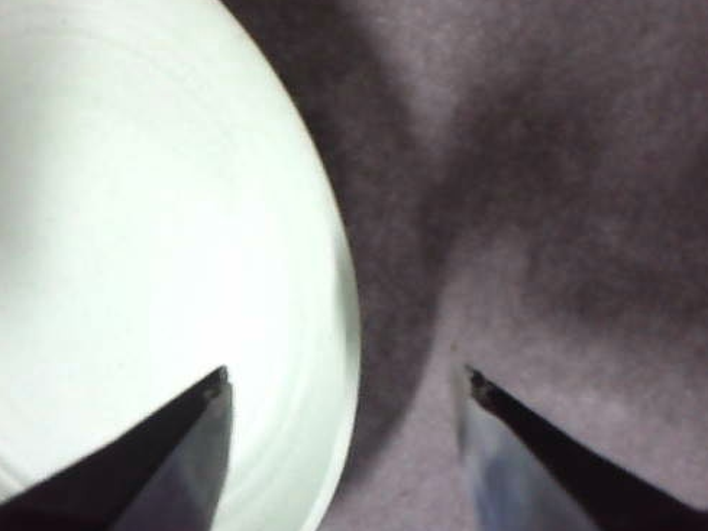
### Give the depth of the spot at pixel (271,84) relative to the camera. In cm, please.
approx. 14 centimeters

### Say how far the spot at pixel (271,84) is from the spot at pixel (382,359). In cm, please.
approx. 7 centimeters

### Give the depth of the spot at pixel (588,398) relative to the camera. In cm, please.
approx. 15 centimeters

